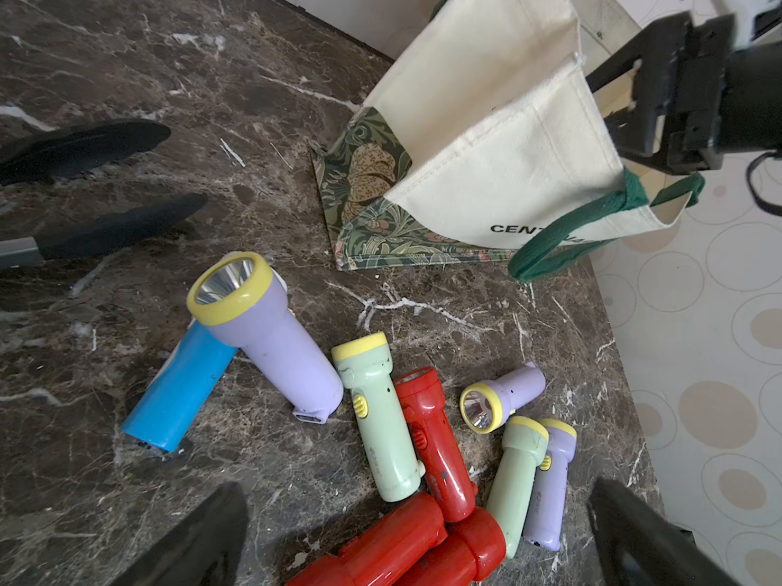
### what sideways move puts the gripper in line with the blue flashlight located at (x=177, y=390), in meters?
left: 0.133

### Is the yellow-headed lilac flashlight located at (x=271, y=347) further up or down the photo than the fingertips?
up

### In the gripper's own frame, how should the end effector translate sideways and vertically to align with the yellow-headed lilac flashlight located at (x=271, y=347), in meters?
left: 0.086 / down: 0.029

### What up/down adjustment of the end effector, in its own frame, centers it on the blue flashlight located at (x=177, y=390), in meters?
down: 0.043

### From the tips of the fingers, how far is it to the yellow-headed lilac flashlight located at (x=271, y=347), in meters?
0.144

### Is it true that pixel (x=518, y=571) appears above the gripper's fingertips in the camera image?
no

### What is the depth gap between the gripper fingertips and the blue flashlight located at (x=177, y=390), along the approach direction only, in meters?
0.093

